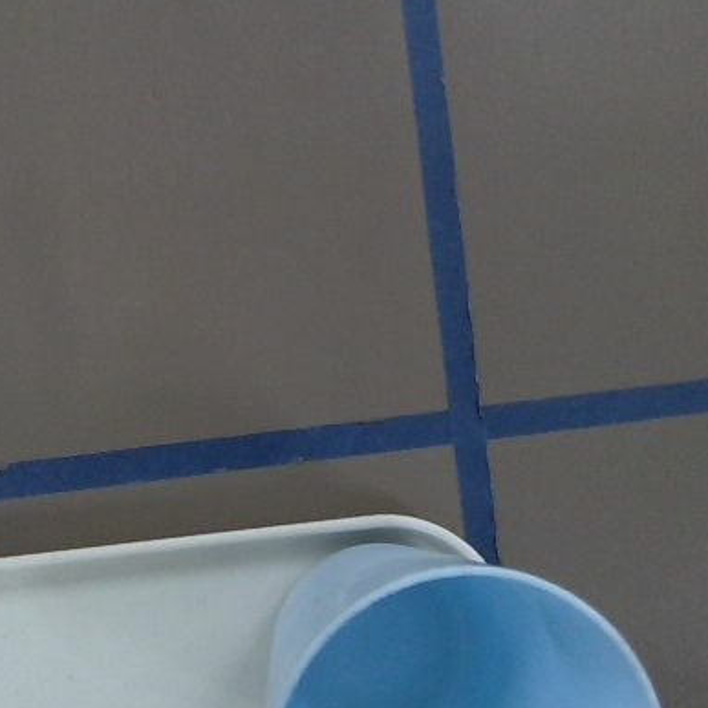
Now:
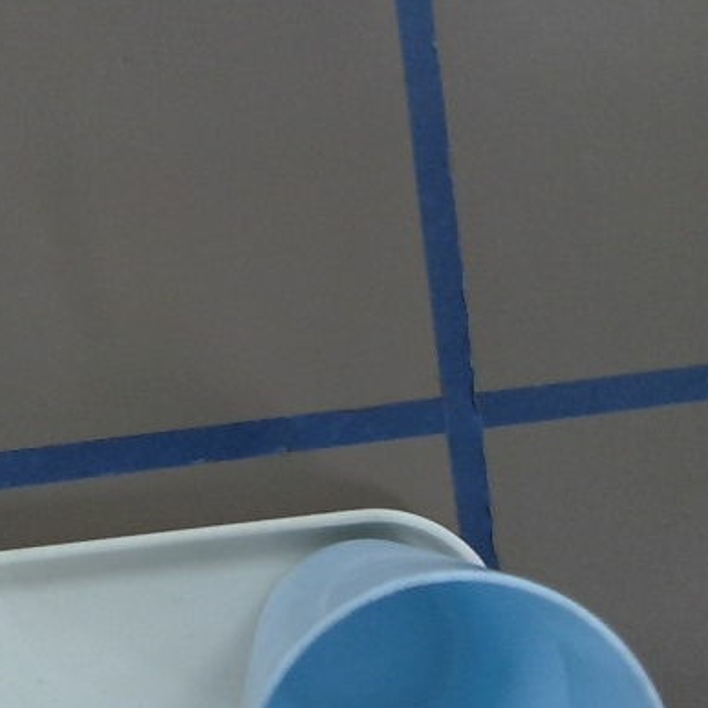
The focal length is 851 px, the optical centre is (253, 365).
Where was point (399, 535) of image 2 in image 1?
[409, 539]
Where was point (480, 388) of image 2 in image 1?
[484, 402]
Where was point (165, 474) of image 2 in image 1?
[189, 482]
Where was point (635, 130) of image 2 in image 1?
[630, 160]
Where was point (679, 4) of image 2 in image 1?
[671, 42]
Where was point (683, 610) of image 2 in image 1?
[676, 611]
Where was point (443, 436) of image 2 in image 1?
[450, 447]
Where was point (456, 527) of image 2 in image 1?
[462, 532]
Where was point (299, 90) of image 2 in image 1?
[315, 122]
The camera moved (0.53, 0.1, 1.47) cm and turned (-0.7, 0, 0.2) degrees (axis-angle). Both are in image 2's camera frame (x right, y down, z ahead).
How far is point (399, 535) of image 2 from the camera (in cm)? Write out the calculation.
Same point in image 1: (409, 539)
Lens distortion: small
Without the rotation = (409, 539) rotated by (0.7, 0, -0.2) degrees = (409, 528)
Disparity in x = 409 - 399 = 10 px
Pixels from centre = 409 - 253 = 156 px
Depth = (focal length * move right - pixels from centre * move ahead) / disparity = (851 * 0.53 - 156 * 1.47) / 10 = (451.03 - 229.32) / 10 = 221.71 / 10 = 22.2 cm
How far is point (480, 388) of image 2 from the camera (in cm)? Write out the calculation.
Same point in image 1: (484, 402)
Lens distortion: small
Without the rotation = (484, 402) rotated by (0.7, 0, -0.2) degrees = (484, 391)
Disparity in x = 484 - 480 = 4 px, too small to triangulate
Estimated depth ≈ 22.9 cm
